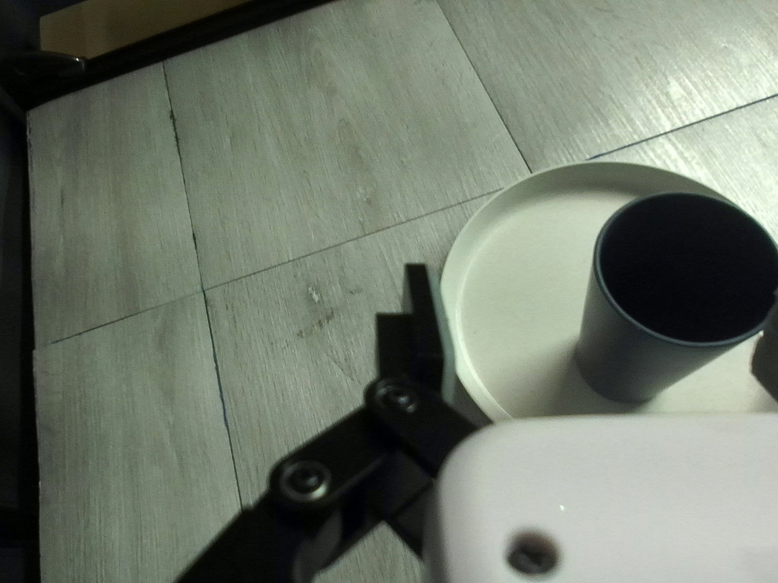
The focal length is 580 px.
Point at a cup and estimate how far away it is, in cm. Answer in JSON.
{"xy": [690, 268], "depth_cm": 34.7}
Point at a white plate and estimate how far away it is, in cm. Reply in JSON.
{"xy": [514, 282], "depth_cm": 47.0}
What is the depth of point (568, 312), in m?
0.452
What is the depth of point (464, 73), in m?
0.580
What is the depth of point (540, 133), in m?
0.533
